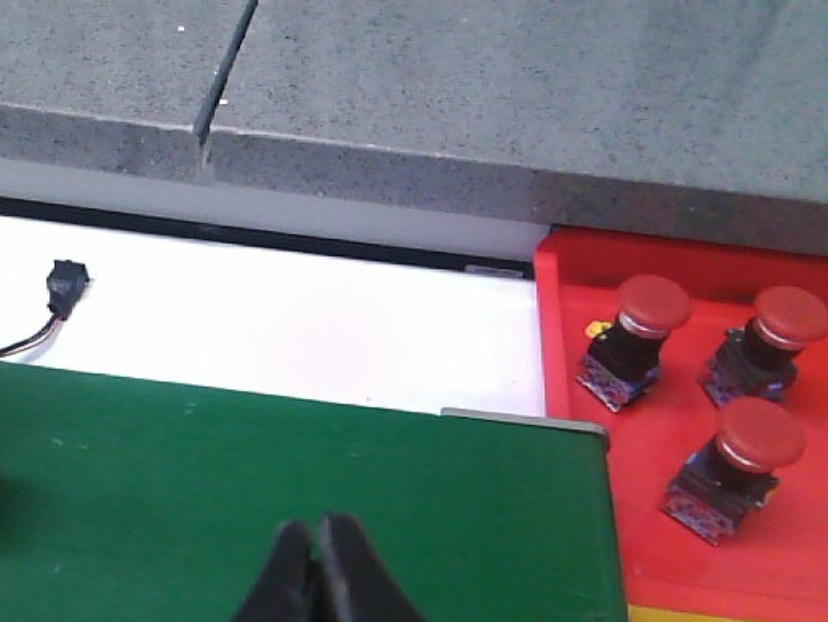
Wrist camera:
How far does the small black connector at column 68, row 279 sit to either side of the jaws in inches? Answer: Left by 6.2 in
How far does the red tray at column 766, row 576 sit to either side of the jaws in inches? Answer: Right by 8.7 in
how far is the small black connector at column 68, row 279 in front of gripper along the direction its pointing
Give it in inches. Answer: 14.9 in
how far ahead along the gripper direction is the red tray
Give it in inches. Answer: 9.3 in
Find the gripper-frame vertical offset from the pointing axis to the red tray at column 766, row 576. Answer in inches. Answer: Down by 6.5 in
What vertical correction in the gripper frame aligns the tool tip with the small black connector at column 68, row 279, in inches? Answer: Down by 2.0 in
